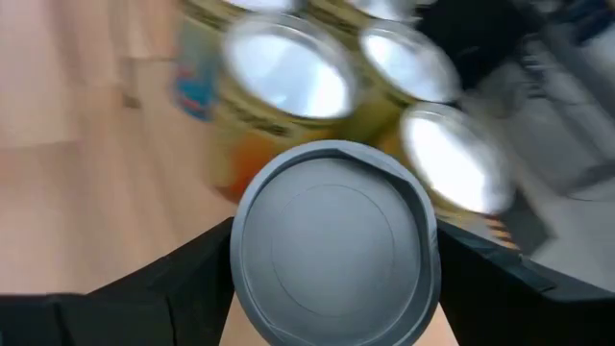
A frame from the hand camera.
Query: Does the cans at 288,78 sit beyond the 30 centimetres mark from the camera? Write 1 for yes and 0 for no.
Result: 0
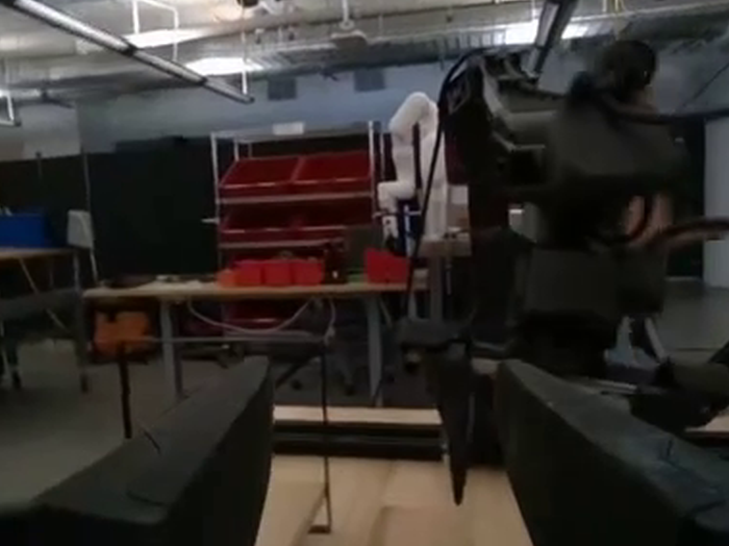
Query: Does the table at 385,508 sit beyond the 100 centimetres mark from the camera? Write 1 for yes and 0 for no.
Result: 0
